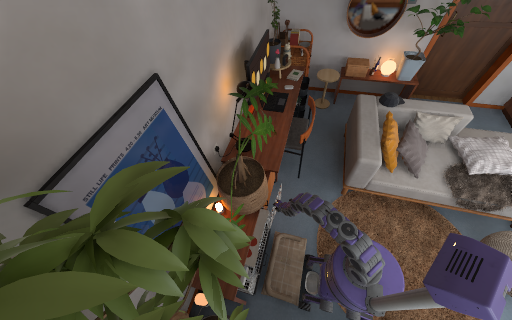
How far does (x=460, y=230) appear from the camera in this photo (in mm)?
2002

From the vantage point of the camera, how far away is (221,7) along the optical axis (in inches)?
54.60

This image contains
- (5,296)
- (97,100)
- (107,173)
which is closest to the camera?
(5,296)

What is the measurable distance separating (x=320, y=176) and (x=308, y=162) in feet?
0.779

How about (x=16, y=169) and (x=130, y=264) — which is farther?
(x=16, y=169)

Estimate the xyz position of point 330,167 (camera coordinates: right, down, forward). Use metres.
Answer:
(0.908, 0.091, 2.532)

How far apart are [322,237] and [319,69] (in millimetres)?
2432

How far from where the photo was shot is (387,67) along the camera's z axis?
2664mm

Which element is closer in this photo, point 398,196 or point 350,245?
point 350,245

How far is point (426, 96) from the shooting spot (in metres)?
3.170

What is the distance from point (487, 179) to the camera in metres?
1.878

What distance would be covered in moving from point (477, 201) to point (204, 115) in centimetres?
239.0

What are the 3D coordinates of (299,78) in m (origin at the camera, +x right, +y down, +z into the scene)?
(0.504, -0.944, 2.406)

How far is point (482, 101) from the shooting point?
289.1 centimetres

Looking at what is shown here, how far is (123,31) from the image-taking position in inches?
29.44

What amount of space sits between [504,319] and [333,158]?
1.859 metres

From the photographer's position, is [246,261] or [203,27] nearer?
[203,27]

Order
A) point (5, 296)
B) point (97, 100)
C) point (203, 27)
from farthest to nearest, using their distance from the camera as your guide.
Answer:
point (203, 27)
point (97, 100)
point (5, 296)

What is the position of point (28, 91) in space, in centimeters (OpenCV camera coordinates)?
(-57.9, -17.4, 52.9)

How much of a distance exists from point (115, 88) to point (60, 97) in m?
0.185

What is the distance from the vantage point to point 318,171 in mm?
2510

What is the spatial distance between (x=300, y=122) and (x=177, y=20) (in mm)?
1623

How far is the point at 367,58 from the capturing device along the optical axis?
2.857m
